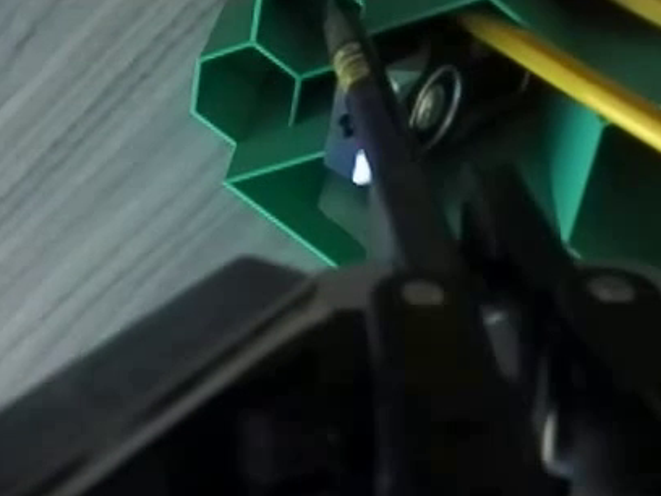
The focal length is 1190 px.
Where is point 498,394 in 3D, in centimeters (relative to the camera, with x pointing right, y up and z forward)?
(1.4, -1.2, 10.6)

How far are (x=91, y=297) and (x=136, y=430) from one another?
28.4cm

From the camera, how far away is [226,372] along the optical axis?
113 mm

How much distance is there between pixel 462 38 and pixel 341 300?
155 mm

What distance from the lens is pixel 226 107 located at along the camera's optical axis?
0.30 m

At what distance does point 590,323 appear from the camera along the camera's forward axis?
12.7 cm

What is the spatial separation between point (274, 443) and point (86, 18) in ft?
0.79

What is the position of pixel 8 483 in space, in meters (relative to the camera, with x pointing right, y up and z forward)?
(-0.026, -0.019, 0.098)

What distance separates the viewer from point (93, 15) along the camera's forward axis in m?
0.33

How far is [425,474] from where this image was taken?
0.10 m

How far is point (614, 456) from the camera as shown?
0.12m

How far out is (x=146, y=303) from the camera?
0.38 m

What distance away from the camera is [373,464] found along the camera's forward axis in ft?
0.41

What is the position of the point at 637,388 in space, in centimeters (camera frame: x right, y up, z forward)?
(2.7, -1.2, 11.1)

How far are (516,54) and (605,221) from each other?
44 mm

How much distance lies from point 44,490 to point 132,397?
1.5cm

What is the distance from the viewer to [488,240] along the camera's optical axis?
15.4 cm

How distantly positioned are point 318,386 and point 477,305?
0.02m
